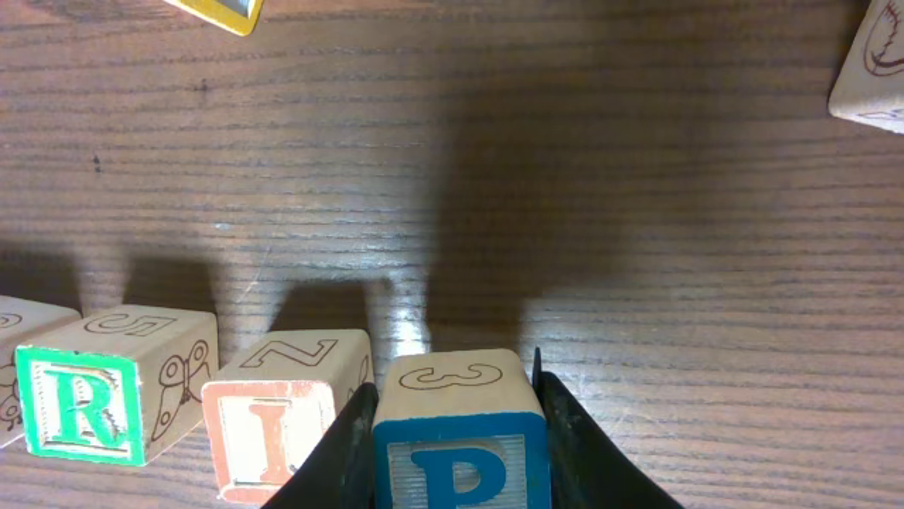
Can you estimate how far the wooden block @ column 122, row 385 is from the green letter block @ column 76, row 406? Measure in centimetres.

1.3cm.

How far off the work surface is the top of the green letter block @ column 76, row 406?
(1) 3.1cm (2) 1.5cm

(1) 3.1cm

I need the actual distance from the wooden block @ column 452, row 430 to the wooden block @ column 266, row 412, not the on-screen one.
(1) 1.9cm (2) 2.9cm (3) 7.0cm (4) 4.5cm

(4) 4.5cm

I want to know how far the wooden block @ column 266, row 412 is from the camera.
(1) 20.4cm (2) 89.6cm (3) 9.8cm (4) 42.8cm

(3) 9.8cm

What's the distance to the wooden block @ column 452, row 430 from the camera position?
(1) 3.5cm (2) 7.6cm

(2) 7.6cm

